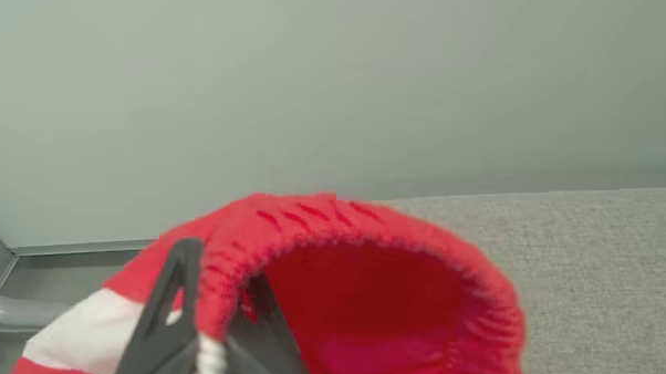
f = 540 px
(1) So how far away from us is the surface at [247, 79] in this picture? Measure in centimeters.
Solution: around 53.5 cm
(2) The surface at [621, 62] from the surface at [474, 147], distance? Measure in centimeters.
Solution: around 13.5 cm
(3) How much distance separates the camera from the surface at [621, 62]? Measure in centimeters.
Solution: around 51.8 cm
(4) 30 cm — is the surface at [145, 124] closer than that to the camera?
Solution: no
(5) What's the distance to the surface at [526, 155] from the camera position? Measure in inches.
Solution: around 23.2 in
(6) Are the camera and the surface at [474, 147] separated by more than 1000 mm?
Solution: no
